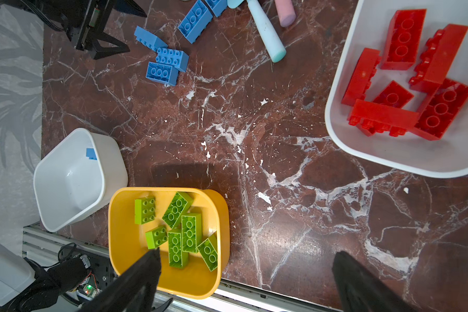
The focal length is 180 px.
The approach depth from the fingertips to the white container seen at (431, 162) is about 4.9 inches.
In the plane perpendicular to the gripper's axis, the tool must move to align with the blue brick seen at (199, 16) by 3.2 inches to the left and 6.3 inches up.
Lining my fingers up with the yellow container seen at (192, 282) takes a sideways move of 3.4 inches to the left.
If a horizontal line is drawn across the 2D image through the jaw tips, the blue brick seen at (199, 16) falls above it.
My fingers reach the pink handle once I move 2.8 inches to the right, 6.0 inches up and 11.1 inches forward.
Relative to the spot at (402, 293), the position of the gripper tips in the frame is higher.
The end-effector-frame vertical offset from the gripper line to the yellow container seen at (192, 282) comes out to 9.1 inches down.
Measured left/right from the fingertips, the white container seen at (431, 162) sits 9.1 inches to the right.
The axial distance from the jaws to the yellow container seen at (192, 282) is 4.8 inches.
